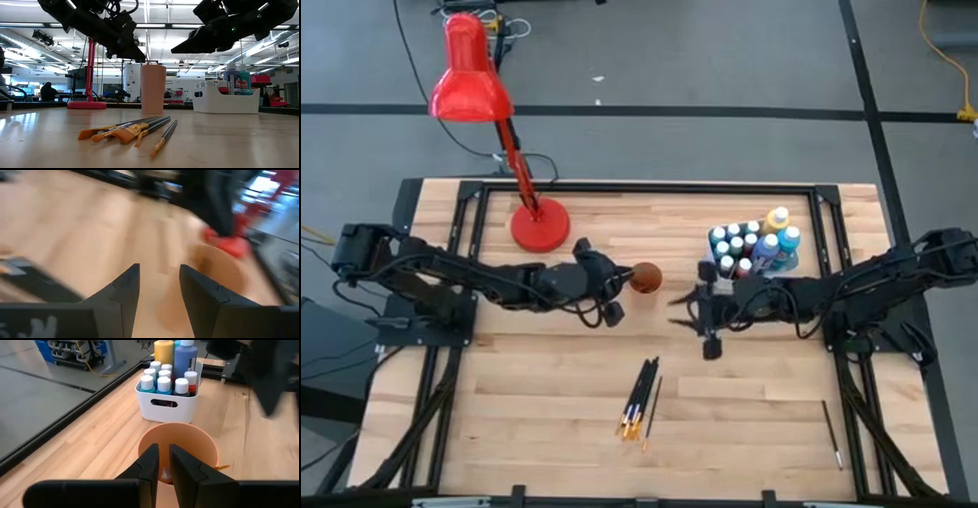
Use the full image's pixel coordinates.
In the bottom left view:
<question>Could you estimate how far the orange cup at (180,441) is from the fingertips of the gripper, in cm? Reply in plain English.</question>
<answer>I'd put it at 6.9cm.</answer>
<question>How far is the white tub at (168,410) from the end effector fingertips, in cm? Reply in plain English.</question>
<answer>Distance is 22.5cm.</answer>
